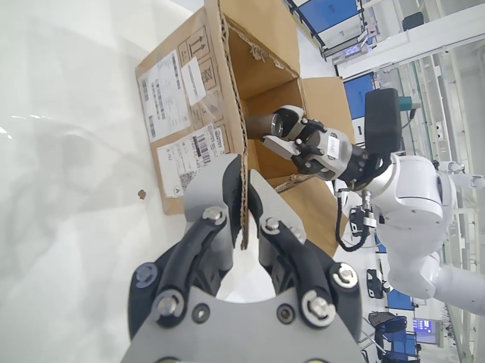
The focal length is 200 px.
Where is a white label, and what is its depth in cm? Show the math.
Position in the image: (164, 98)
Edge pixels: (157, 64), (170, 134)
Span in pixels = sqrt((170 - 157)^2 + (134 - 64)^2) = 71 px
Physical span ≈ 9.1 cm
Distance from the camera = focal length * physical span / span in pixels = 200 * 9.1 / 71 = 25.6 cm
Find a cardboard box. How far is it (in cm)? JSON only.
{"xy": [189, 92], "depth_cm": 21.6}
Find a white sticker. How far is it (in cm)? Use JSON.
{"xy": [190, 72], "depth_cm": 21.0}
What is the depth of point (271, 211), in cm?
9.1
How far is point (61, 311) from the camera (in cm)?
19.5
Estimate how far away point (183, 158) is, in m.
0.240
